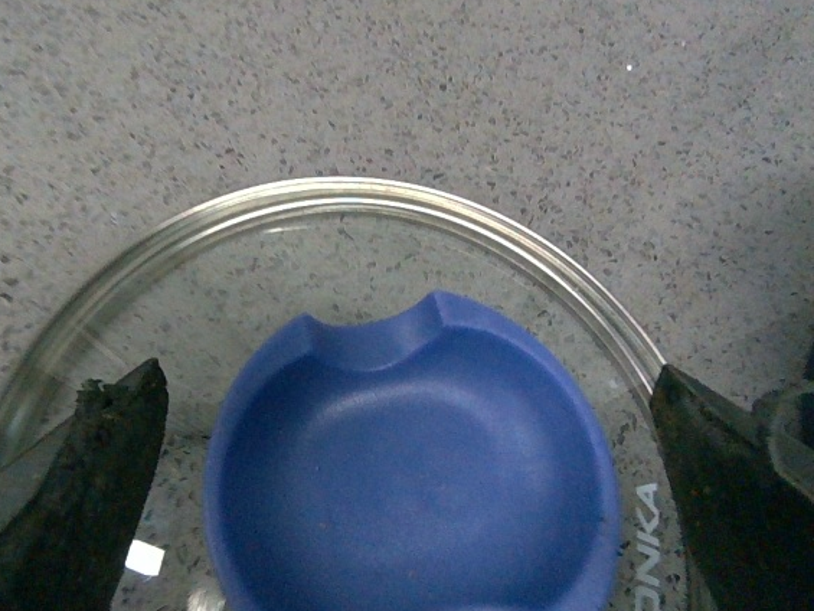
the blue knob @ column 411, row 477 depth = 88 millimeters
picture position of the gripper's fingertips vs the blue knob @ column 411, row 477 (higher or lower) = Higher
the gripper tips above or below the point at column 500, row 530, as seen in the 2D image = Above
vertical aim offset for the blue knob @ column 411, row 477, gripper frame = Down 4 millimeters
